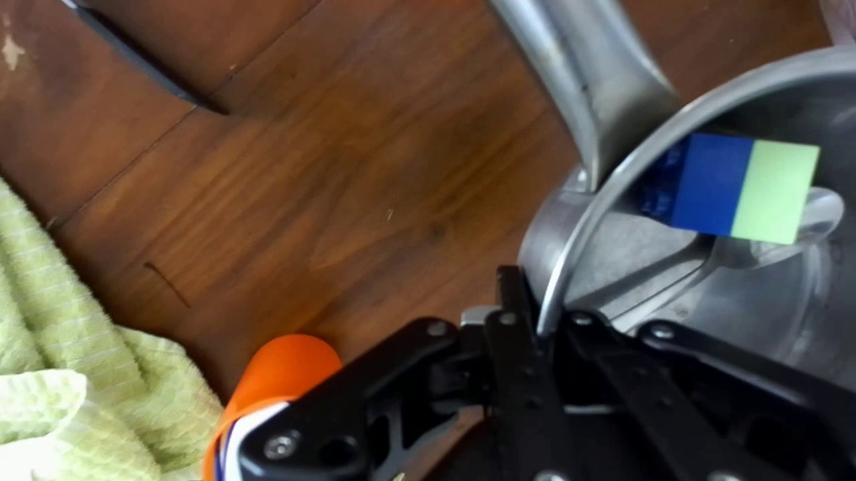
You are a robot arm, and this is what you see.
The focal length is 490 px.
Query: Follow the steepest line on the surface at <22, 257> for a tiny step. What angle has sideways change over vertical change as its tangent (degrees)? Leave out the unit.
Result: 65
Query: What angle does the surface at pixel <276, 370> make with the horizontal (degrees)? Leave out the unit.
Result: 83
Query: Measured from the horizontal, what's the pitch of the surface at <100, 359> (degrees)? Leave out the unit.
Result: 43
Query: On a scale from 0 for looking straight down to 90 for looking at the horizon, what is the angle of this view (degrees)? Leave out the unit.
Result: 21
